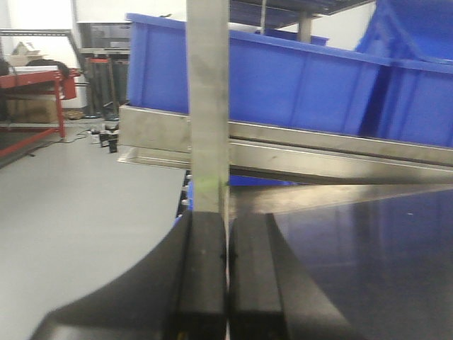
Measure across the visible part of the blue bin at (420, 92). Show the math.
Physical size: about 15.0 cm
Opposite edges: (415, 141), (424, 62)
Size in pixels = sqrt((424 - 415)^2 + (141 - 62)^2) = 80 px
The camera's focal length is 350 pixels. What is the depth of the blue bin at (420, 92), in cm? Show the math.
Depth = focal length * physical size / size in pixels = 350 * 15.0 / 80 = 65.6 cm
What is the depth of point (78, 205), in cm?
231.8
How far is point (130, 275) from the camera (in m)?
0.079
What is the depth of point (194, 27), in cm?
52.5
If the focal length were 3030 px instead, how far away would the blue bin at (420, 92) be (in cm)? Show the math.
Depth = focal length * physical size / size in pixels = 3030 * 15.0 / 80 = 568.1 cm
